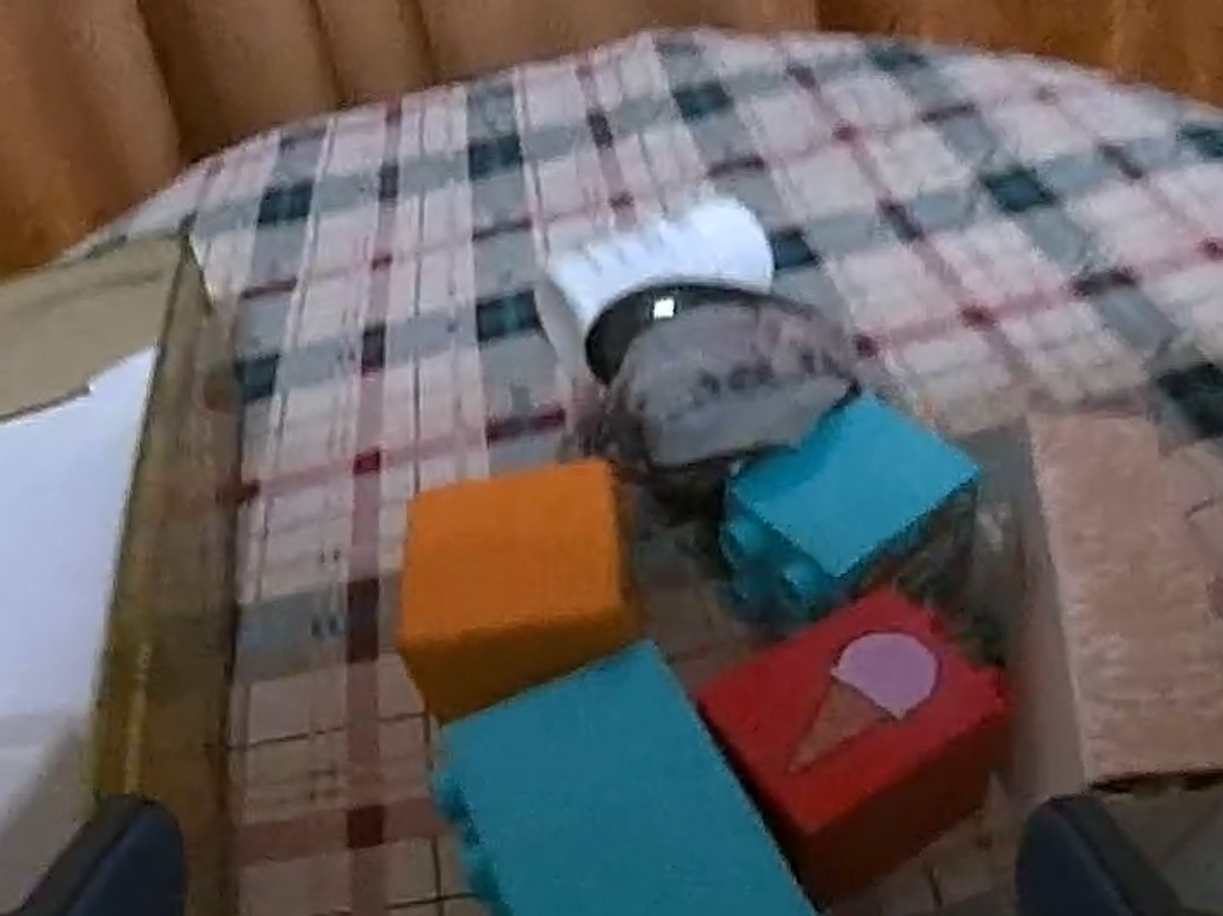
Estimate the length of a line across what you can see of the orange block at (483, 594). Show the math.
True span ≈ 4.0 cm
Endpoints: (394, 612), (629, 567)
Span in pixels = √((629 - 394)² + (612 - 567)²) = 239 px
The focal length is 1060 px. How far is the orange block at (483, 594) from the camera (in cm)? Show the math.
Depth = focal length × true span / span in pixels = 1060 × 4.0 / 239 = 17.7 cm
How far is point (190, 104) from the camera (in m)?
0.485
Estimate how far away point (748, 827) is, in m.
0.145
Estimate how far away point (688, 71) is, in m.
0.395
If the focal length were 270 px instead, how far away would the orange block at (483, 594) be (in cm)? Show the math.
Depth = focal length × true span / span in pixels = 270 × 4.0 / 239 = 4.5 cm
